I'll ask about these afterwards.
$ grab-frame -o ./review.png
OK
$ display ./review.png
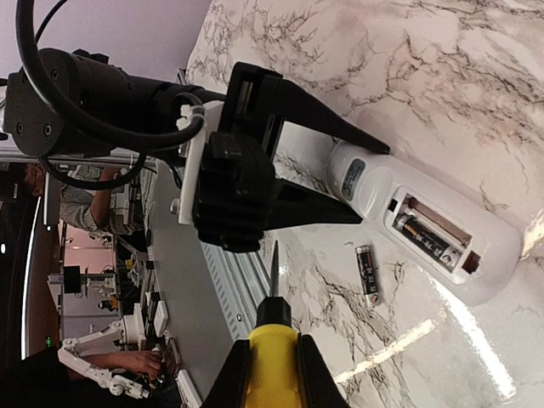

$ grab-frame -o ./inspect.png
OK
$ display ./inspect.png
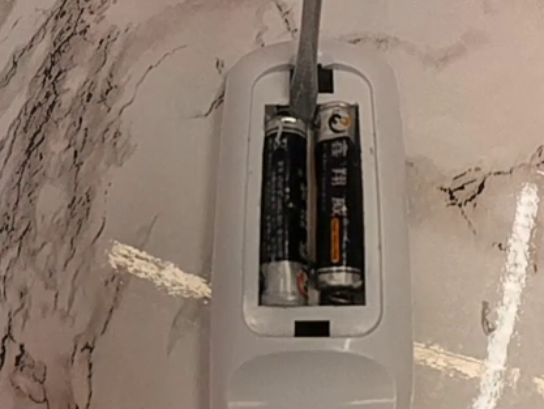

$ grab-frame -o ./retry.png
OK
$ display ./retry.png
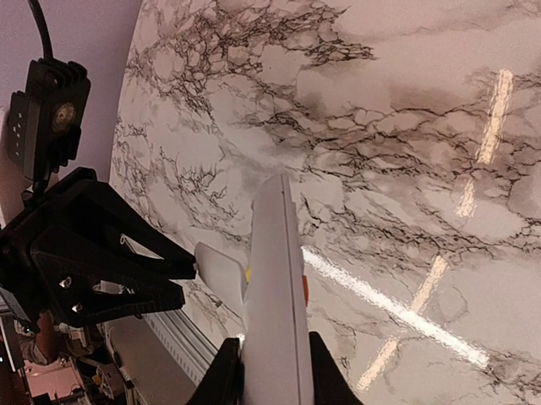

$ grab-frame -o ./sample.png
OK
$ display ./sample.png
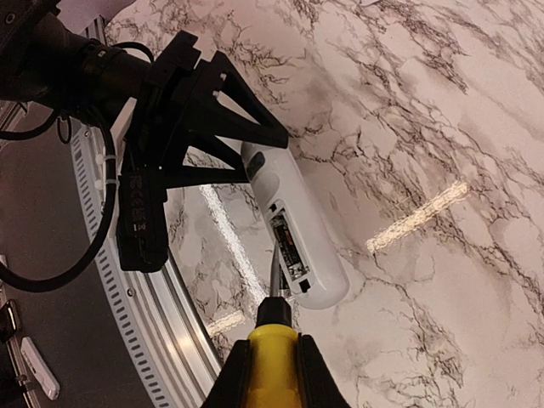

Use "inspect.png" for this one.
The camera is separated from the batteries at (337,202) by 9cm.
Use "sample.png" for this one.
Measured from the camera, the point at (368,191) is 27cm away.
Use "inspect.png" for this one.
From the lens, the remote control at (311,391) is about 8cm away.
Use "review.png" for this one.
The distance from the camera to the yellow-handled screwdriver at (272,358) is 8cm.
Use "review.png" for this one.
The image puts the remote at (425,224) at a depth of 14cm.
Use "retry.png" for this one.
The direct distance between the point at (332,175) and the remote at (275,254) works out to 15cm.
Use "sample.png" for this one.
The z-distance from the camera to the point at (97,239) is 12cm.
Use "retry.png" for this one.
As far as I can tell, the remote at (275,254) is 10cm from the camera.
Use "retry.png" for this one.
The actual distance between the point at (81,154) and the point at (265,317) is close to 68cm.
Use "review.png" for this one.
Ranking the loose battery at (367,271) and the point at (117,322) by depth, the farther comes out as the point at (117,322).
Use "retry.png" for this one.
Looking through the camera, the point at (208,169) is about 35cm away.
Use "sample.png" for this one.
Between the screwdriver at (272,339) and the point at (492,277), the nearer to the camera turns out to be the screwdriver at (272,339).
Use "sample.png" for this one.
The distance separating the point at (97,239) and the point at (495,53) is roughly 43cm.
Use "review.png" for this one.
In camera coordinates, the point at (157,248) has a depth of 77cm.
